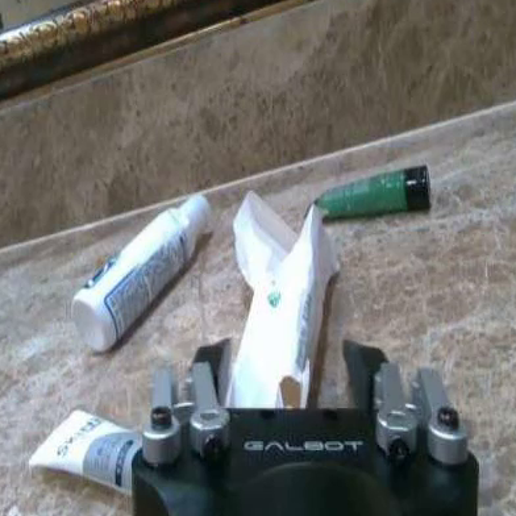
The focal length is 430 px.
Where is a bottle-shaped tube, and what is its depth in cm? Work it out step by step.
Location: (137, 271)
Edge pixels: (81, 333), (210, 204)
Span in the image = sqrt((210 - 81)**2 + (333 - 204)**2) = 182 px
True span ~ 14.1 cm
Distance from the camera = focal length * true span / span in the image = 430 * 14.1 / 182 = 33.3 cm
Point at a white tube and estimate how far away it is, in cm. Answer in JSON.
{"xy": [86, 448], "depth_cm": 22.0}
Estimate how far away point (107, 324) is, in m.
0.299
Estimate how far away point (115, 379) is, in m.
0.283
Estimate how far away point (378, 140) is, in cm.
46.1
